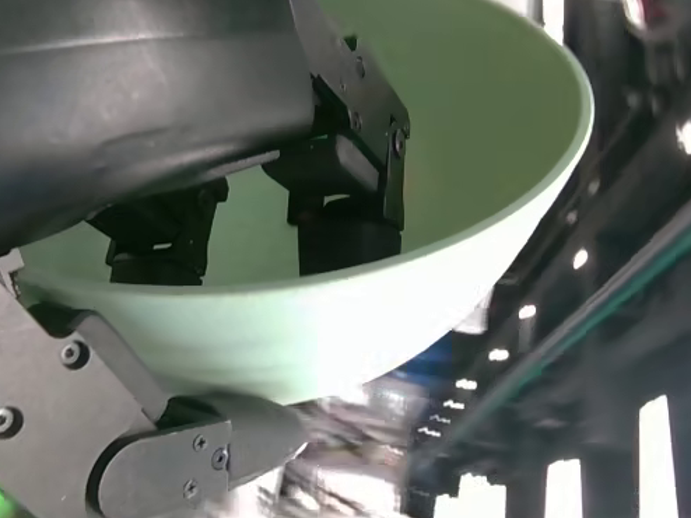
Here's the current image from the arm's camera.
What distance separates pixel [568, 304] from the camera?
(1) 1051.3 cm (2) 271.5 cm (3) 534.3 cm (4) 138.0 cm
(3)

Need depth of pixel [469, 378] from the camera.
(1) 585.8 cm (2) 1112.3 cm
(1)

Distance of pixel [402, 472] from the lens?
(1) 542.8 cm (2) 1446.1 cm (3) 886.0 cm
(1)

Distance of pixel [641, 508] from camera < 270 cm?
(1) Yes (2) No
(2)

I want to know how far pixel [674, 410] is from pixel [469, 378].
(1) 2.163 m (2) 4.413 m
(1)

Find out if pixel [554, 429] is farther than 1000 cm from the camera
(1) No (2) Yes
(1)

